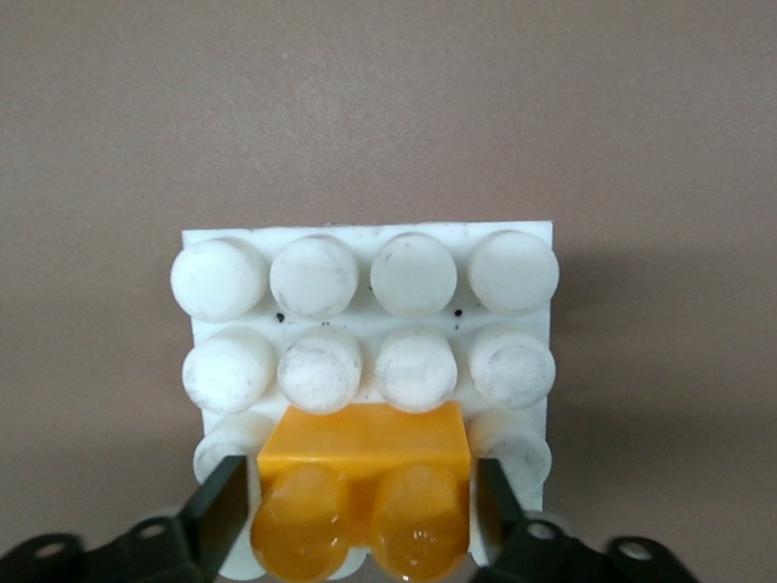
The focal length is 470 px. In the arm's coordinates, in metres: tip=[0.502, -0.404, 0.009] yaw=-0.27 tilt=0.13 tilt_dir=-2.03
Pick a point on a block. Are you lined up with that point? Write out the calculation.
Block: pixel (366, 439)
Spot straight below the gripper: (362, 474)
Offset right in the picture ≈ 0.003 m
Offset up in the picture ≈ 0.023 m
Picture right, in the arm's axes = (cos(yaw), sin(yaw)) = (cos(-0.27), sin(-0.27)) = (0.964, -0.267)
Picture up, in the arm's axes = (-sin(yaw), cos(yaw)) = (0.267, 0.964)
Move = offset right * picture right + offset up * picture up = 0.003 * (0.964, -0.267) + 0.023 * (0.267, 0.964) = (0.009, 0.021) m
Goal = tip + move = (0.502, -0.404) + (0.009, 0.021) = (0.511, -0.383) m
Length of the move = sqrt(0.009^2 + 0.021^2) = 0.023 m
Lined up (within 0.02 m)? 0.023 >= 0.02, so no
